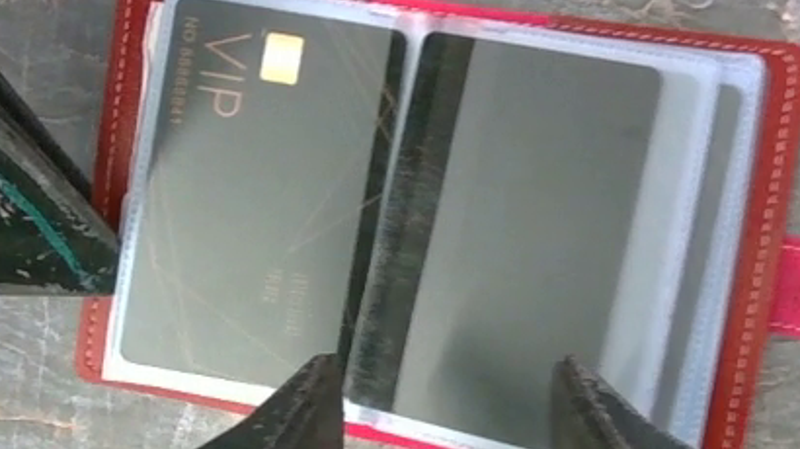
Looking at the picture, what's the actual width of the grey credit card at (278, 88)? 55 mm
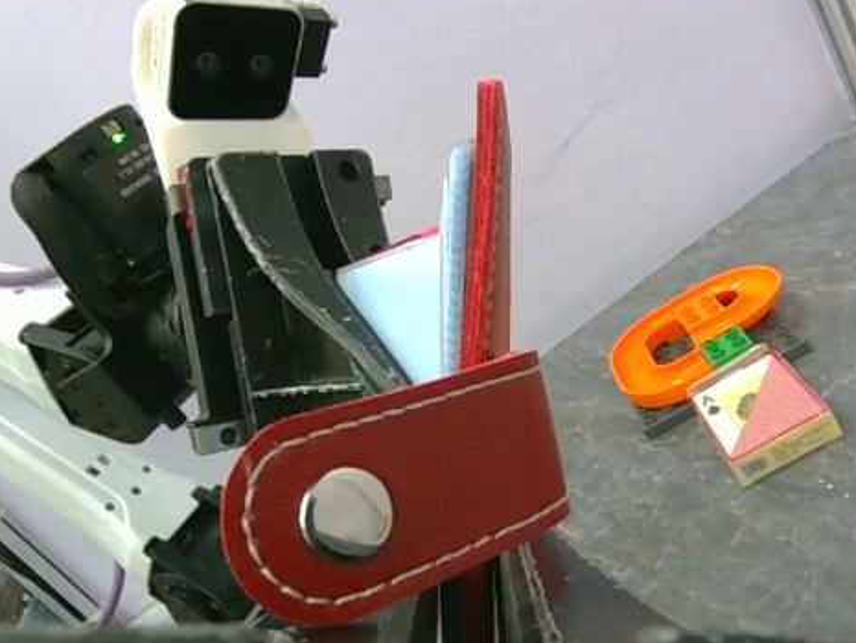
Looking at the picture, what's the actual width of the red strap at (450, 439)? 21 mm
